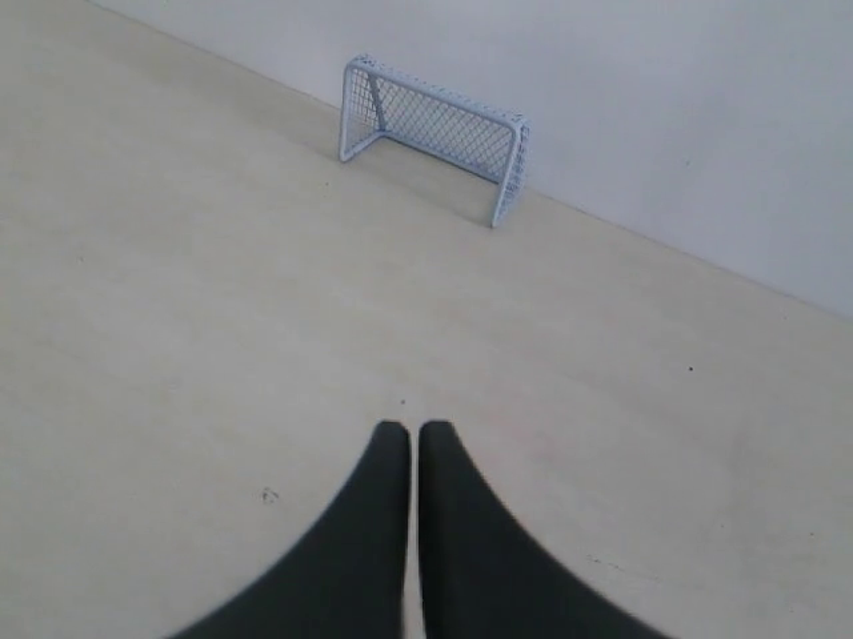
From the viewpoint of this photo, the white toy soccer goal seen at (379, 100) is 29.7 in away.
